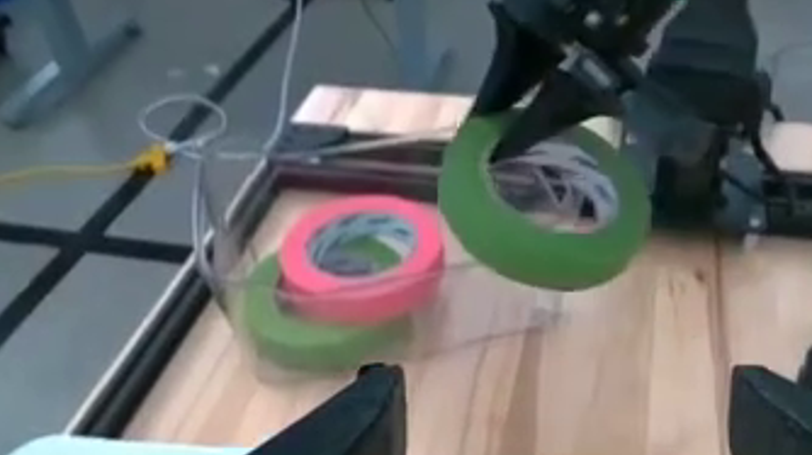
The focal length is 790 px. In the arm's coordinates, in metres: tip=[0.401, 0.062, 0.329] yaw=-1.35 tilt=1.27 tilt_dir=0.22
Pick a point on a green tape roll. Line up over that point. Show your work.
Green tape roll: pixel (557, 261)
Where the gripper would land: below the image
Gap right in the image ≈ 0.016 m
Gap up in the image ≈ 0.248 m
Image right, in the arm's axes = (cos(yaw), sin(yaw)) = (cos(-1.35), sin(-1.35)) = (0.219, -0.976)
Image up, in the arm's axes = (-sin(yaw), cos(yaw)) = (0.976, 0.219)
Move = gap right × image right + gap up × image up = 0.016 × (0.219, -0.976) + 0.248 × (0.976, 0.219) = (0.246, 0.039) m
Target = tip + move = (0.401, 0.062) + (0.246, 0.039) = (0.647, 0.101) m
Length of the move = √(0.246² + 0.039²) = 0.249 m
Lined up before moving (within 0.02 m)? 0.249 ≥ 0.02, so no
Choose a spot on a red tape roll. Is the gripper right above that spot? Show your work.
Red tape roll: pixel (331, 298)
Where the gripper would land: below the image
Gap right in the image ≈ -0.131 m
Gap up in the image ≈ 0.341 m
Image right, in the arm's axes = (cos(yaw), sin(yaw)) = (cos(-1.35), sin(-1.35)) = (0.219, -0.976)
Image up, in the arm's axes = (-sin(yaw), cos(yaw)) = (0.976, 0.219)
Move = gap right × image right + gap up × image up = -0.131 × (0.219, -0.976) + 0.341 × (0.976, 0.219) = (0.304, 0.203) m
Target = tip + move = (0.401, 0.062) + (0.304, 0.203) = (0.705, 0.265) m
Length of the move = √(0.304² + 0.203²) = 0.366 m
Lined up (within 0.02 m)? 0.366 ≥ 0.02, so no
